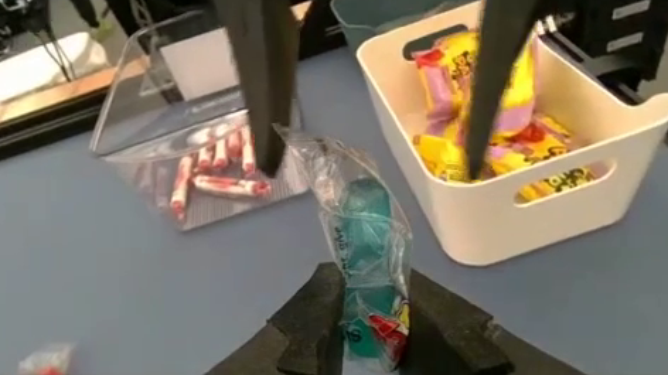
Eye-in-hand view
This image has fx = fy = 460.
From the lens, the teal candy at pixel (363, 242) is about 10.0 cm away.
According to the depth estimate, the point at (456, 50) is 38.2 cm from the camera.
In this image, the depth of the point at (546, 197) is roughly 25.2 cm.
